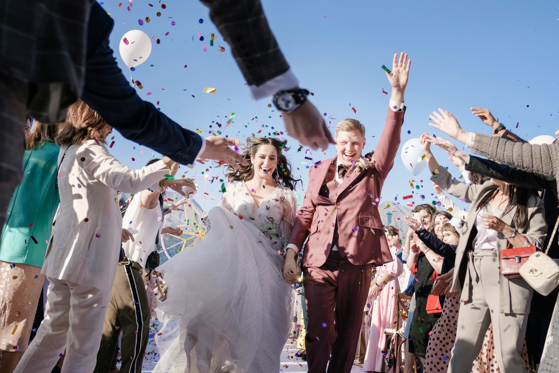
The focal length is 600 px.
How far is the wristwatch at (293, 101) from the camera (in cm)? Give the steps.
Endpoints: (273, 99), (309, 93)
Real size ≈ 7.8 cm
Size in pixels = √((309 - 273)² + (99 - 93)²) = 36 px
Depth = focal length · real size / size in pixels = 600 · 7.8 / 36 = 130.0 cm
